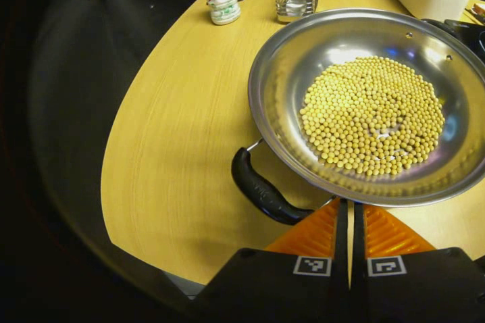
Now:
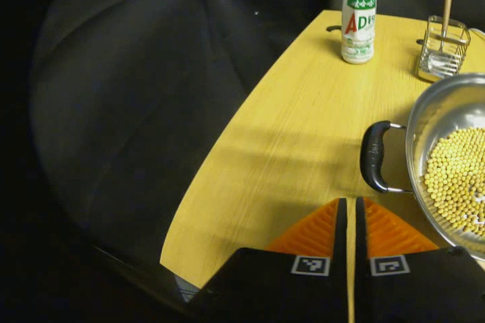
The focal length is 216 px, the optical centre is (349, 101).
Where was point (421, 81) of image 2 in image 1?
[280, 24]
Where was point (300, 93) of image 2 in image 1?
[177, 59]
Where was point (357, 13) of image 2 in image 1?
out of view
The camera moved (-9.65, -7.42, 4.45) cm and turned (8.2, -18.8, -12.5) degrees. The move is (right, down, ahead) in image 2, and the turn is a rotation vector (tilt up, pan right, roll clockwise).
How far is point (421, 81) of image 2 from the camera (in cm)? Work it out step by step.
Match in image 1: (280, 24)
Lens distortion: too large to triangulate
Estimated depth ~ 36.9 cm
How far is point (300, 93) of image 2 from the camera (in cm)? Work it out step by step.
Match in image 1: (177, 59)
Lens distortion: too large to triangulate
Estimated depth ~ 32.8 cm
